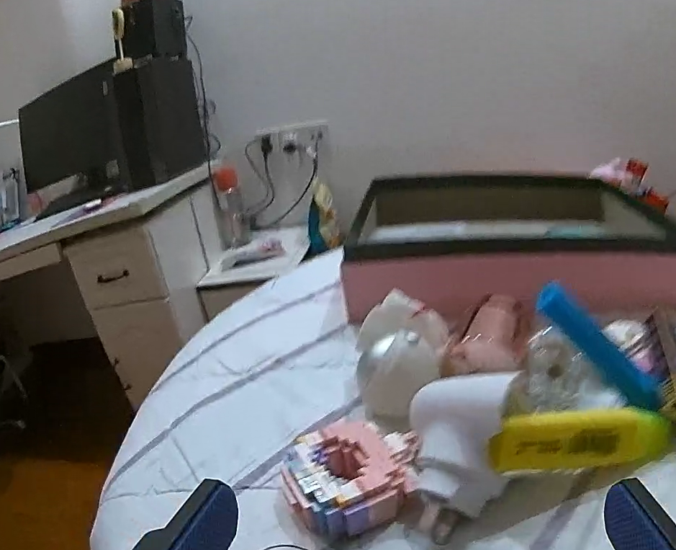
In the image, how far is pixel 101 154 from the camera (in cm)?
133.0

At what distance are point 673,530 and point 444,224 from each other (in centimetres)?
45.3

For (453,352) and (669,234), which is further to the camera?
(669,234)

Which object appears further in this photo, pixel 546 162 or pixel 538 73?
pixel 546 162

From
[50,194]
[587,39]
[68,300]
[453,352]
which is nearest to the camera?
[453,352]

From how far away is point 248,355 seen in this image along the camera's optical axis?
29.6 cm

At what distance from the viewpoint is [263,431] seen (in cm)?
22.4

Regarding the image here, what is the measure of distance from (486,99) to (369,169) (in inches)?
17.01

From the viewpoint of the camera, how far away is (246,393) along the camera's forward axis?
0.257 meters

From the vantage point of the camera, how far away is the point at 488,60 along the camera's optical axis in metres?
1.213

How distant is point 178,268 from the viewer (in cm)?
113.7

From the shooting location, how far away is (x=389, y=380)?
208mm

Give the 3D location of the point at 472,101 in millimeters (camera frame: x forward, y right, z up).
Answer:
(1275, 393, 556)

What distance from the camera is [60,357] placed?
1925 millimetres

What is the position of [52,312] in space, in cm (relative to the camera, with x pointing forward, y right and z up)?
(189.5, -144.6, -11.2)

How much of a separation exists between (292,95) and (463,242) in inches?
48.31

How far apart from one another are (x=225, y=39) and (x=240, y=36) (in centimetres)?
5.1

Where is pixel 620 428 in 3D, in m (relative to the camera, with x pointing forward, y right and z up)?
(0.152, 0.119, -0.062)

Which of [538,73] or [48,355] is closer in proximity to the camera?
[538,73]

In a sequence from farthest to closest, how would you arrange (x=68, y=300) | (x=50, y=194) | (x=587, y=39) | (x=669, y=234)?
(x=68, y=300) → (x=50, y=194) → (x=587, y=39) → (x=669, y=234)

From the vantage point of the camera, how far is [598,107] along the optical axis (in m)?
1.194

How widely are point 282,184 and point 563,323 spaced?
4.413 ft

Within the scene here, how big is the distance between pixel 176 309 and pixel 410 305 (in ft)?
3.260
